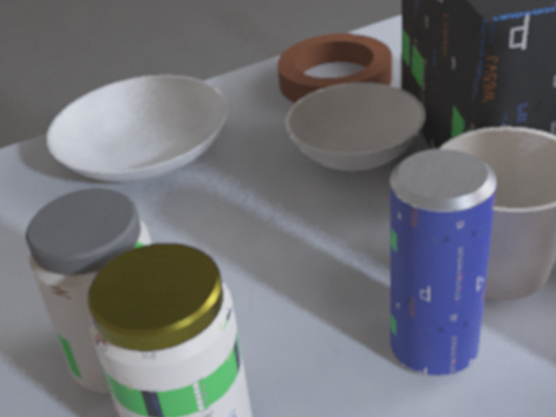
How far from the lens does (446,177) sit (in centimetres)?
41.3

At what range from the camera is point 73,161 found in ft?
2.232

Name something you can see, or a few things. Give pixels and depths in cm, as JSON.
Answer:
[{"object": "bowl", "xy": [354, 125], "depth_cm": 70.2}, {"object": "can", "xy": [439, 259], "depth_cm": 41.9}, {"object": "box", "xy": [482, 32], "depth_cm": 50.8}, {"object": "cup", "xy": [526, 184], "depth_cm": 54.5}]

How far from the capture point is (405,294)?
1.465 feet

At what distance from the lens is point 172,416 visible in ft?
1.292

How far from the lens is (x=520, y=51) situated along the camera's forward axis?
1.697ft

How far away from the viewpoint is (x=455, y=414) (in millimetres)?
457

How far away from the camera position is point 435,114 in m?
0.642

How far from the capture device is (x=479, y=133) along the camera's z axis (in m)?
0.534
